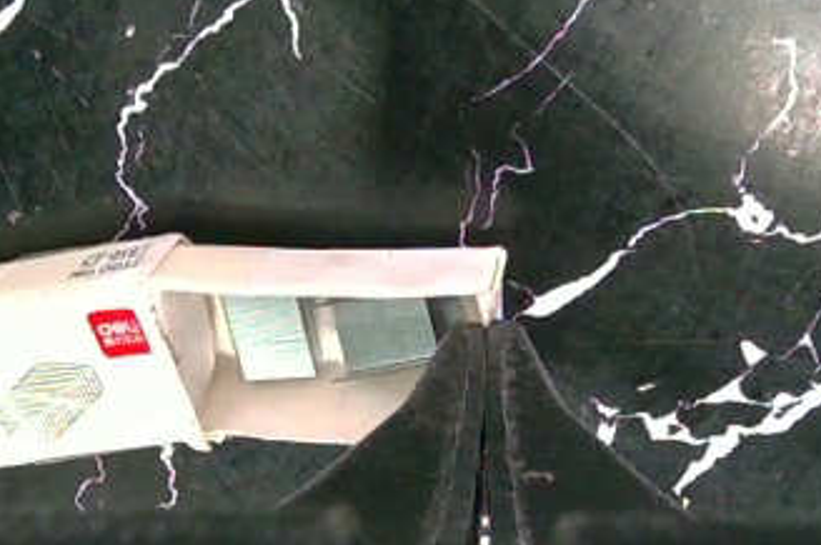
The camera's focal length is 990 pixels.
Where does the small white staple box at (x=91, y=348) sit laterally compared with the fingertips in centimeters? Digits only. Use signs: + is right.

-5.9

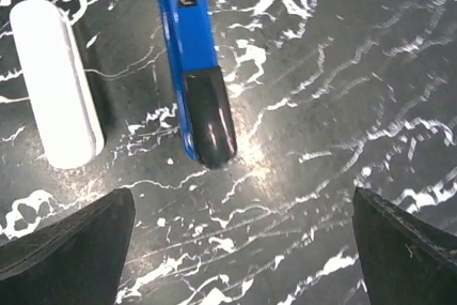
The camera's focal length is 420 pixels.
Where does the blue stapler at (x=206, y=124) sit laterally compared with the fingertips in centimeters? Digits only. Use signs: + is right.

-2.3

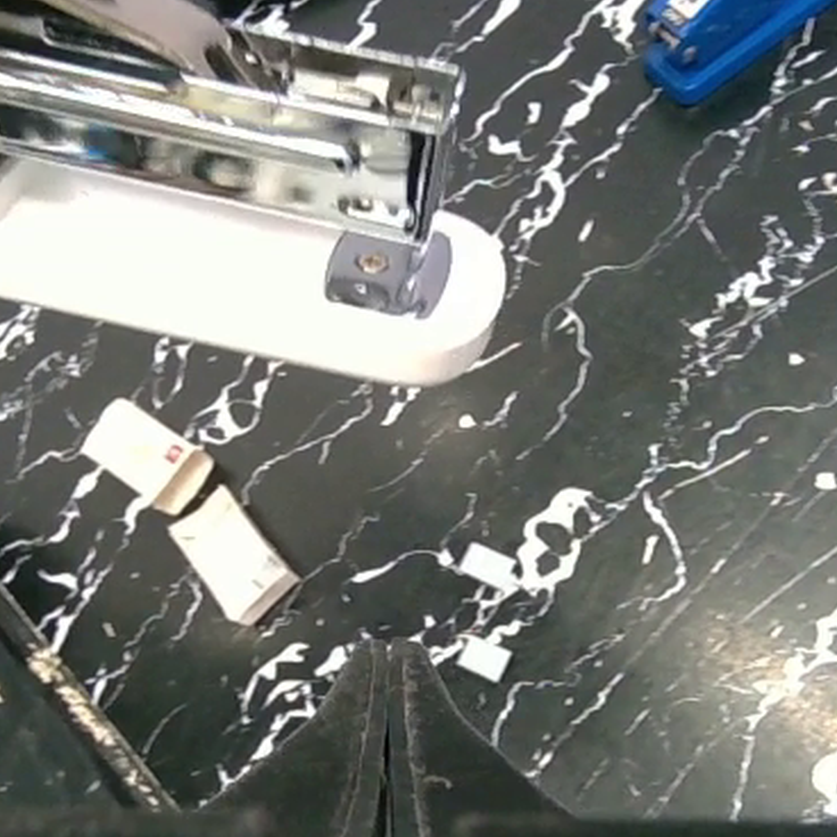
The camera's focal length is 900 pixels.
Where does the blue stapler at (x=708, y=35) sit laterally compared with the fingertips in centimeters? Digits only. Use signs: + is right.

+12.4

